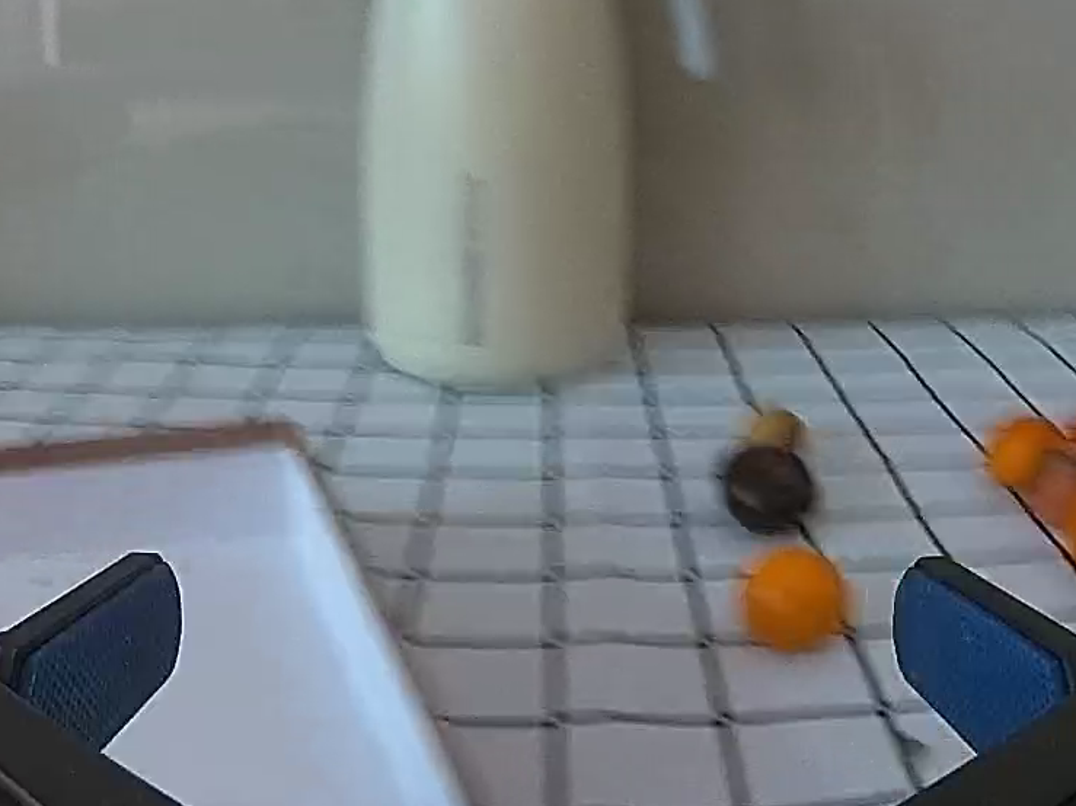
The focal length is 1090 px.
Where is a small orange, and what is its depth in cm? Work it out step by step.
Location: (797, 595)
Endpoints: (794, 544), (794, 651)
Size in the image = 651 - 544 = 107 px
Actual size ≈ 3.3 cm
Depth = focal length · actual size / size in the image = 1090 · 3.3 / 107 = 33.6 cm
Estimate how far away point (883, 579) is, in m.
0.36
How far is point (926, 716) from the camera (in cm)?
28.6
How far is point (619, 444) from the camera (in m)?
0.47
